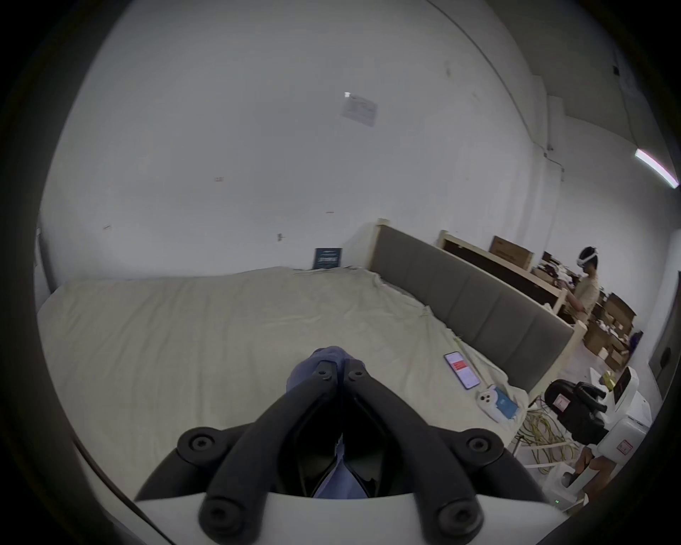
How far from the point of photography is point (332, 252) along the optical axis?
4.028ft

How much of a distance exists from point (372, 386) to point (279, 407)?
4.0 cm

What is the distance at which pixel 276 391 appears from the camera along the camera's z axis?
1.403 ft

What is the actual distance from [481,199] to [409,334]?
6.611 ft

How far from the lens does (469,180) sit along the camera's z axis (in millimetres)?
1578

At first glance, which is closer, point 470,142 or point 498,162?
point 470,142

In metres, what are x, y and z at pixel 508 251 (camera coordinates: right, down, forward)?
(2.383, -0.313, 2.210)

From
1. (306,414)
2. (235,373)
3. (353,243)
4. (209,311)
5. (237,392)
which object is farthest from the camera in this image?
(353,243)

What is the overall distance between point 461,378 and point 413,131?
56.31 inches

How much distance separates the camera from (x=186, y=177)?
665mm

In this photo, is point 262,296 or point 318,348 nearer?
point 318,348

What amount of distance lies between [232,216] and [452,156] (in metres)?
1.693

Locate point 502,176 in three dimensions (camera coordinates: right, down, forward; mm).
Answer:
(2109, -1261, 1878)

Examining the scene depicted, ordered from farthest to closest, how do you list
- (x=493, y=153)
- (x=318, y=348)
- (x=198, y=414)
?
(x=493, y=153) → (x=318, y=348) → (x=198, y=414)

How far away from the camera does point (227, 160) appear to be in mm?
730

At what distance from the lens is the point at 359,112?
0.891 m

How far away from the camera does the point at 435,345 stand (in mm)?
677

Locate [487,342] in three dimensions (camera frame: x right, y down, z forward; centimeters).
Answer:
(55.5, 26.2, 60.1)

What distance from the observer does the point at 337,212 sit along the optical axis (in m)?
1.123

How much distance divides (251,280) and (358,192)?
30.44 inches

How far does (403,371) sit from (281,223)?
87.5 centimetres

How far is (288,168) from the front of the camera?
0.887 meters
